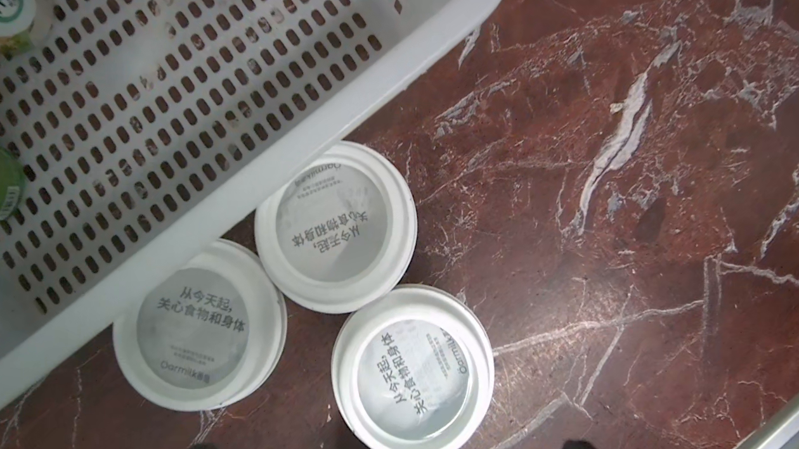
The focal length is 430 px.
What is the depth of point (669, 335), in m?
0.26
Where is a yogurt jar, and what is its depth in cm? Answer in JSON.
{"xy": [412, 364], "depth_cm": 19.4}
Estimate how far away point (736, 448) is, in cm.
26.0
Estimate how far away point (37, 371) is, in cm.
15.3
